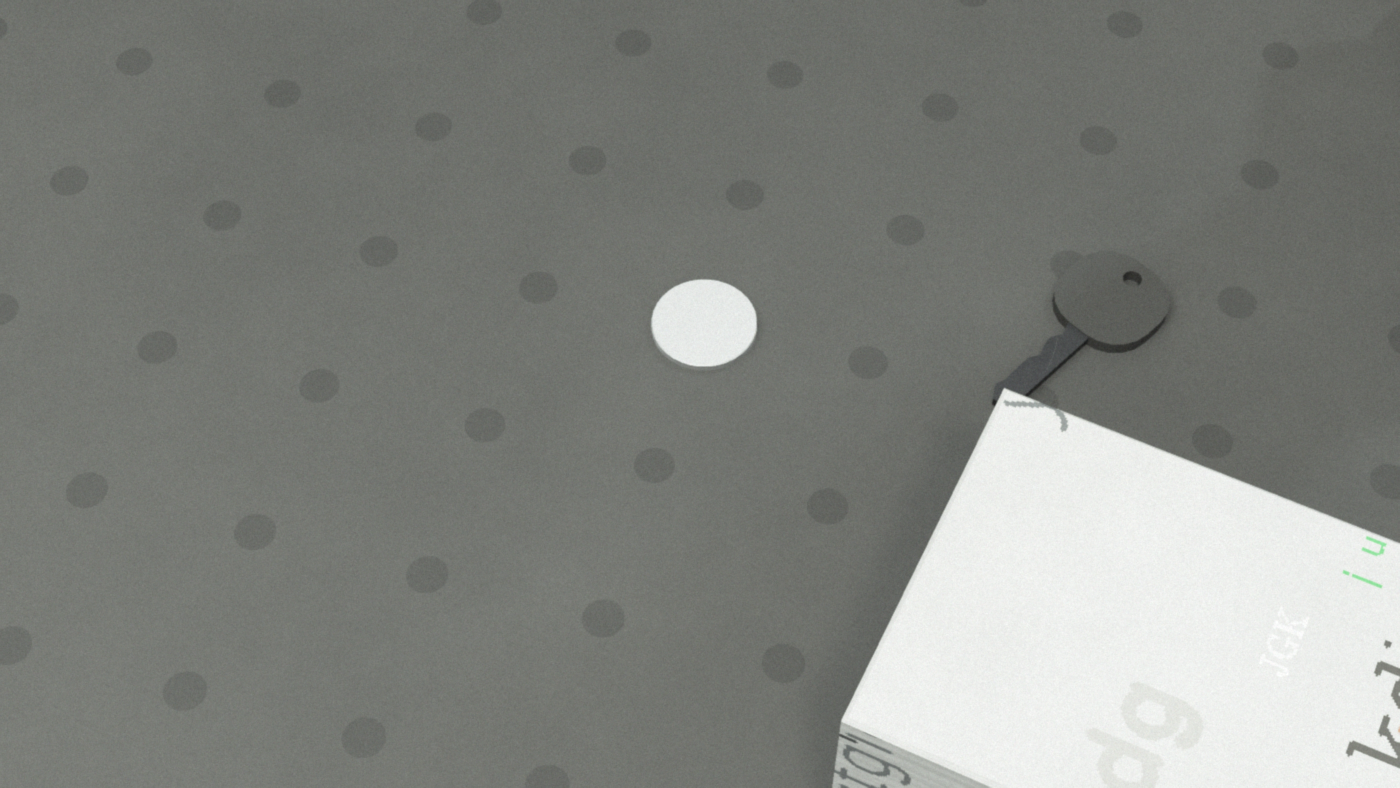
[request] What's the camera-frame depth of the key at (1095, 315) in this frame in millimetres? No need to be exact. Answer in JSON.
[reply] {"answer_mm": 462}
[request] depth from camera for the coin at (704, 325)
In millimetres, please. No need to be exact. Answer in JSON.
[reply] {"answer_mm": 462}
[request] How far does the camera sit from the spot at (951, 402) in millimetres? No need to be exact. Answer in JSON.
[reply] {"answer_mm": 454}
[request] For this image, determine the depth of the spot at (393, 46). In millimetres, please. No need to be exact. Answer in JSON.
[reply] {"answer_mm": 506}
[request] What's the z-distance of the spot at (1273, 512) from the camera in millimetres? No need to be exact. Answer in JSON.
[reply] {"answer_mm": 361}
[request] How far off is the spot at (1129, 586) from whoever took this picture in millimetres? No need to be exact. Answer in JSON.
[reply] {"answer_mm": 354}
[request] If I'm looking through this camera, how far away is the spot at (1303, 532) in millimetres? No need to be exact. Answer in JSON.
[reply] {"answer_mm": 359}
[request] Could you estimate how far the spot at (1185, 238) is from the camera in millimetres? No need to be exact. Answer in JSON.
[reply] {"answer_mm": 477}
